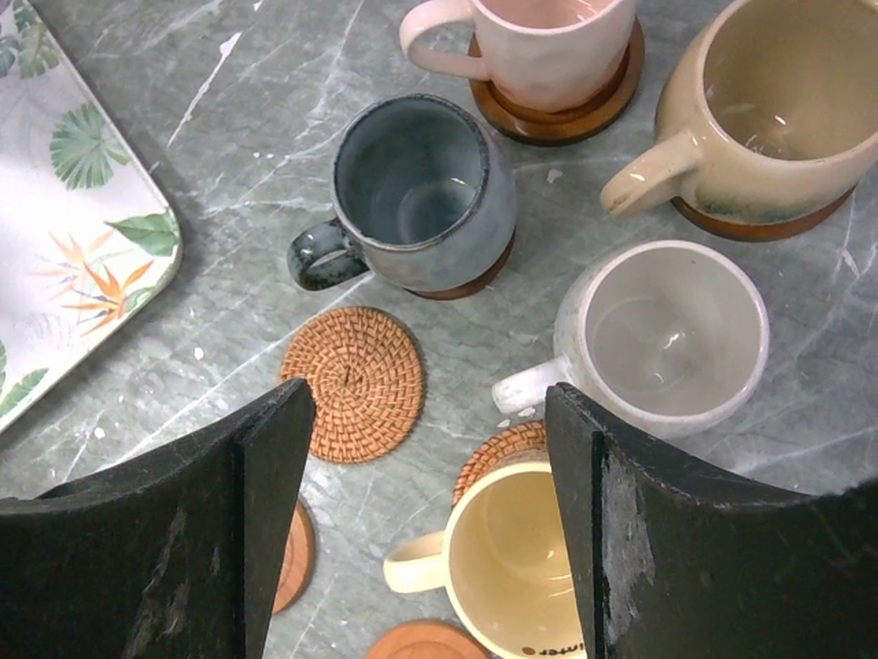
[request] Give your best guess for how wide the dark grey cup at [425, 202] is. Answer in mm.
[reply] about 92mm
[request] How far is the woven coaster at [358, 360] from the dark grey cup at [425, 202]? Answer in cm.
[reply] about 10.8cm
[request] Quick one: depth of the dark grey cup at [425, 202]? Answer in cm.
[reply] about 34.0cm
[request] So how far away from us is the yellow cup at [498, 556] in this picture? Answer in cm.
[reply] about 31.3cm
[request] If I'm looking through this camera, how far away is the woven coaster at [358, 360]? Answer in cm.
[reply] about 34.3cm
